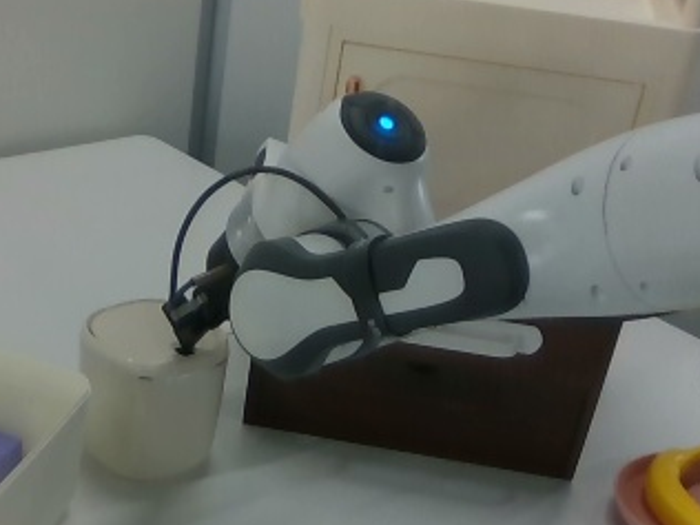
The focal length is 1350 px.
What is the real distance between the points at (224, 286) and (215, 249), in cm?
3.3
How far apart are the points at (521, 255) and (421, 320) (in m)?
0.079
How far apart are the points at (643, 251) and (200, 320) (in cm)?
53.3
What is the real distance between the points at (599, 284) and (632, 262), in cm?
3.1
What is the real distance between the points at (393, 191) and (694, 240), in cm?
27.8
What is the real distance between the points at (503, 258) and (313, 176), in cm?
22.4
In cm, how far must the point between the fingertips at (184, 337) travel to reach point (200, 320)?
5.0
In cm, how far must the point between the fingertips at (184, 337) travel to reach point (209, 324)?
7.2
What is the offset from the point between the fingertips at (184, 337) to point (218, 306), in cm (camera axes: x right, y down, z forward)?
2.8, -1.7, -10.0
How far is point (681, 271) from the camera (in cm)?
74.6
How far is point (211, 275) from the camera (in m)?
1.143
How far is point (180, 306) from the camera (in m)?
1.170
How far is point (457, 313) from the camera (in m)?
0.837
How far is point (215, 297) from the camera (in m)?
1.150
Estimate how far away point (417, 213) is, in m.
0.977
